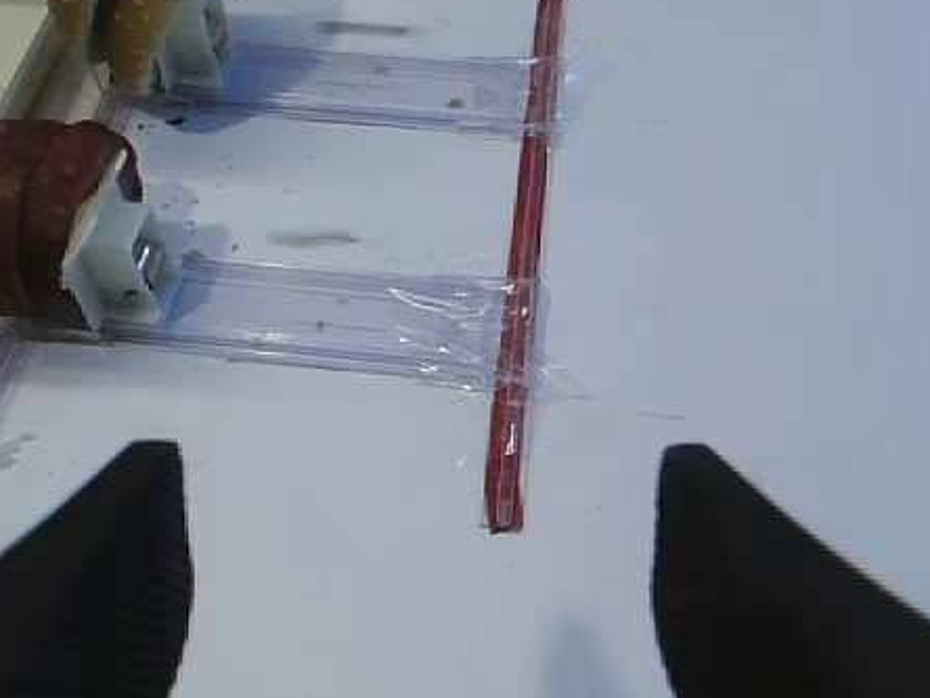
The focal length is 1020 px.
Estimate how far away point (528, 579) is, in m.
0.29
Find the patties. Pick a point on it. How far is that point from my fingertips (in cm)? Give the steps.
Where the fingertips would meet: at (421, 522), depth ≈ 11.9 cm
Patties: at (9, 216), depth ≈ 30.1 cm
Forward = object depth − fingertip depth = 30.1 − 11.9 = 18.2 cm
Right of the fingertips ≈ -12.1 cm
Down from the fingertips ≈ -3.9 cm
Straight-line distance = √(forward² + right² + down²) = √(18.2² + (-12.1)² + (-3.9)²) = 22.2 cm
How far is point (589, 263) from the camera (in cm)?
35.2
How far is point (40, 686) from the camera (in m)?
0.08
